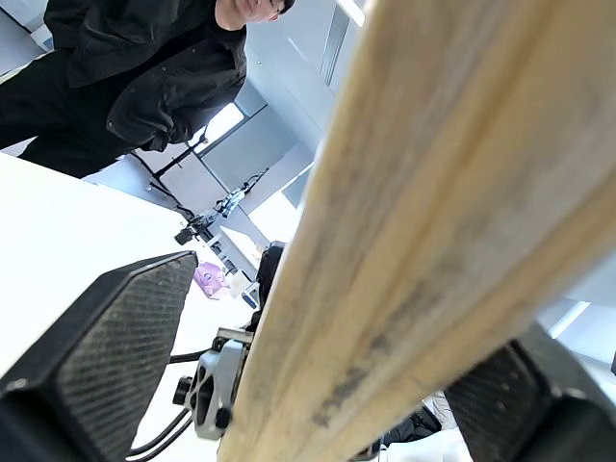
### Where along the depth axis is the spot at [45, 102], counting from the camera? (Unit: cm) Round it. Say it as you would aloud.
eighty-six centimetres

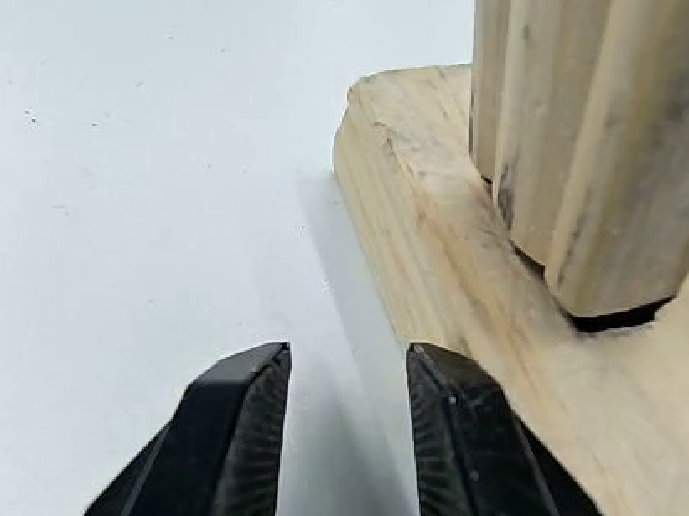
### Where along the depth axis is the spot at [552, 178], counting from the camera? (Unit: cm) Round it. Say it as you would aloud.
eight centimetres

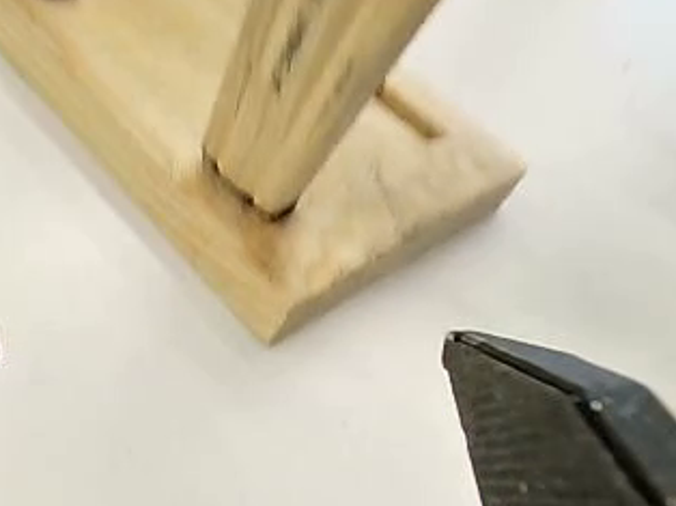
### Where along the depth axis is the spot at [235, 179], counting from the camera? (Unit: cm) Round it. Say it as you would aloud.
twenty-two centimetres

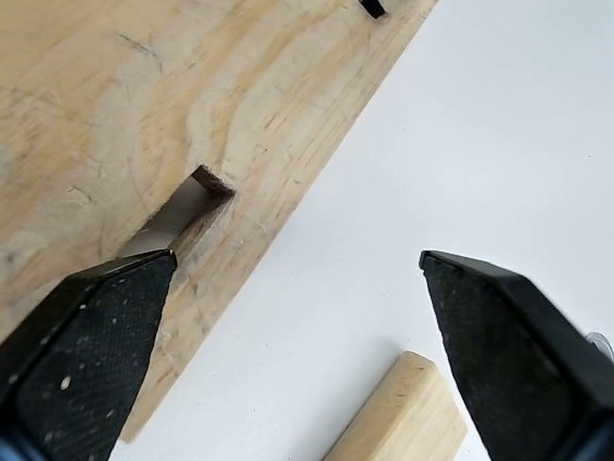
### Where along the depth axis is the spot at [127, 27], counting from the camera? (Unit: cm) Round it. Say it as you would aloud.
ten centimetres

